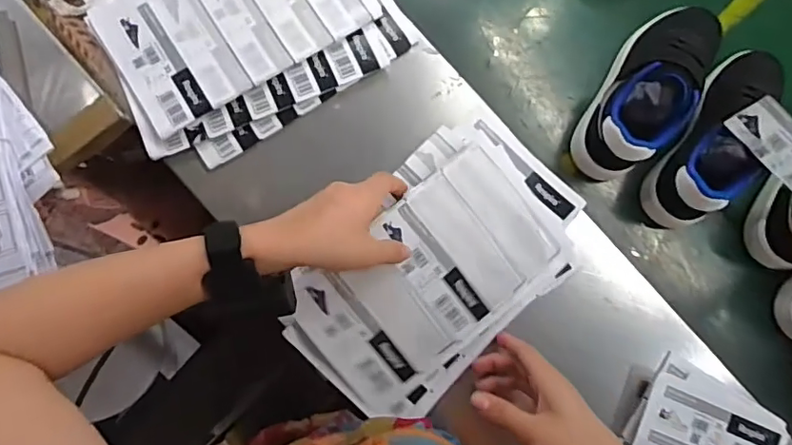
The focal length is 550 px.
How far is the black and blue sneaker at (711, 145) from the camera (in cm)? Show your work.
Edges: (775, 56), (668, 228)
Real size across the line of sight ≈ 20.0 cm
Apparent size = sqrt((775 - 668)^2 + (228 - 56)^2) = 203 px
Distance = focal length * real size / apparent size = 550 * 20.0 / 203 = 54.2 cm
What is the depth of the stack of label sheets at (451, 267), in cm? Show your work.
Edges: (534, 171), (327, 379)
Real size across the line of sight ≈ 26.9 cm
Apparent size = sqrt((534 - 327)^2 + (379 - 171)^2) = 293 px
Distance = focal length * real size / apparent size = 550 * 26.9 / 293 = 50.5 cm
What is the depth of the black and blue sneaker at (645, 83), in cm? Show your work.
Edges: (700, 7), (599, 181)
Real size across the line of sight ≈ 19.9 cm
Apparent size = sqrt((700 - 599)^2 + (181 - 7)^2) = 201 px
Distance = focal length * real size / apparent size = 550 * 19.9 / 201 = 54.5 cm
